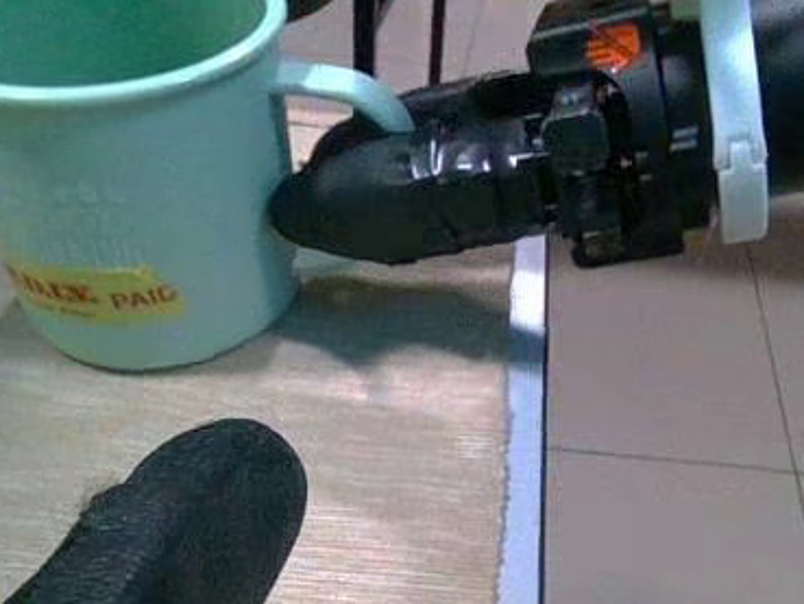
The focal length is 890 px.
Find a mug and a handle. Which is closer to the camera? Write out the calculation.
Mug: pixel (107, 168), depth ~ 18.9 cm
Handle: pixel (364, 92), depth ~ 21.7 cm
Compare the depths: 18.9 < 21.7
Answer: mug
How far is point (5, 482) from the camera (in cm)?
20.6
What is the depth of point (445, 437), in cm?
22.4
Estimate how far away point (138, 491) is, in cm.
7.6
